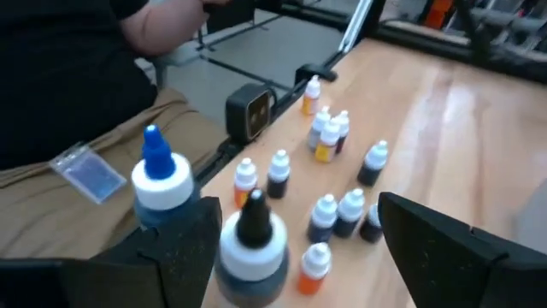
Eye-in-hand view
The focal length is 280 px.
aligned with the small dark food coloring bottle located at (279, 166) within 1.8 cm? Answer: Nope
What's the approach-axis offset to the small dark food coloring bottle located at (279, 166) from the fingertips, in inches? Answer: Approximately 4.5 in
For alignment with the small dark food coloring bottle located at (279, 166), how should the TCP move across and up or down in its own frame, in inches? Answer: 0.3 in left, 1.3 in down
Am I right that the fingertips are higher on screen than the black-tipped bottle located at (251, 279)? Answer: Yep
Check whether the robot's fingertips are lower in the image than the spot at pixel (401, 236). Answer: Nope
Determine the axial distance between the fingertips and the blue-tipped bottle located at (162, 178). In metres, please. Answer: Approximately 0.023 m
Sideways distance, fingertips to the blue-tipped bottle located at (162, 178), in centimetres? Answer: 6.3 cm left
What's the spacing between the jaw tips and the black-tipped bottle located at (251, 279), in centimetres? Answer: Approximately 3.8 cm
